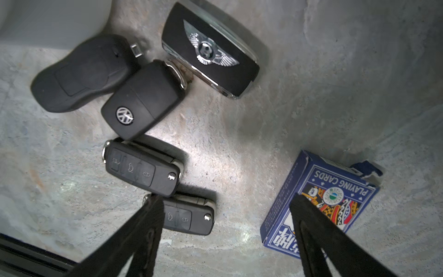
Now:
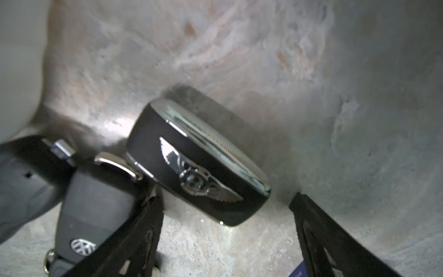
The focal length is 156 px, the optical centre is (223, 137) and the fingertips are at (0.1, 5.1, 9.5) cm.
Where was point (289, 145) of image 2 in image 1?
[273, 38]
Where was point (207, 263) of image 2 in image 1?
[219, 162]
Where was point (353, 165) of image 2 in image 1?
[325, 52]
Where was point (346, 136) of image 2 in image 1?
[315, 26]
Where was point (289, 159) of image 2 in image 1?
[275, 51]
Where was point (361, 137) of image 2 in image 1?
[327, 26]
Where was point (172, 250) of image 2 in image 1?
[192, 148]
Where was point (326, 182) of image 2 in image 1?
[306, 69]
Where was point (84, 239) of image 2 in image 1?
[128, 109]
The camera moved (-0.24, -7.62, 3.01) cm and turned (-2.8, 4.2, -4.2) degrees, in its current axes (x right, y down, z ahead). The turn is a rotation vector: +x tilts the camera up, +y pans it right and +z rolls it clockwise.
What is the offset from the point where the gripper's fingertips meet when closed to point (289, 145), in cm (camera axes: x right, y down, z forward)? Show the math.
Match in image 1: (273, 38)
Lens distortion: small, but non-square pixels can throw off triangulation
Estimated depth ≈ 8.6 cm
Right of the camera = (x - centre x) · depth / focal length = (289 - 223) · 8.6 / 156 = 3.6 cm
Down from the camera = (y - centre y) · depth / focal length = (145 - 137) · 8.6 / 156 = 0.4 cm
From the fingertips = (right, down, depth) - fingertips = (3.6, 0.4, 8.6) - (0.1, 5.1, 9.5) = (3.5, -4.7, -0.9) cm
Between the fingers? no
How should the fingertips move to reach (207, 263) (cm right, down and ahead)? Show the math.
Match in image 1: (219, 162)
Lens distortion: small
With the camera's turn undone = (219, 162) rotated by (2.8, -4.2, 4.2) degrees = (206, 154)
Disparity in y = 154 - 263 = -109 px
Pixels from centre = 154 - 137 = 17 px
Depth = (focal length · move down - pixels from centre · move ahead) / disparity = (156 · (-7.62) - 17 · 3.01) / (-109) = (-1188.72 - 51.17) / (-109) = -1239.89 / (-109) = 11.4 cm
Right of the camera ≈ -1.2 cm
Down from the camera ≈ 8.6 cm
From the fingertips = (right, down, depth) - fingertips = (-1.2, 8.6, 11.4) - (0.1, 5.1, 9.5) = (-1.3, 3.5, 1.9) cm
Between the fingers? no
